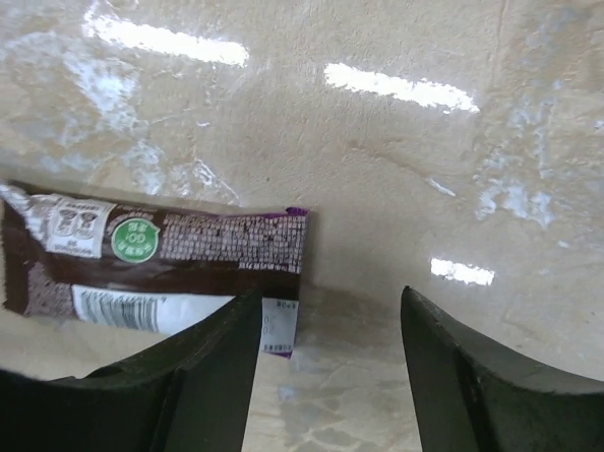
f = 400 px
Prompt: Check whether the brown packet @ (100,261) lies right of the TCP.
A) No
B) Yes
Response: A)

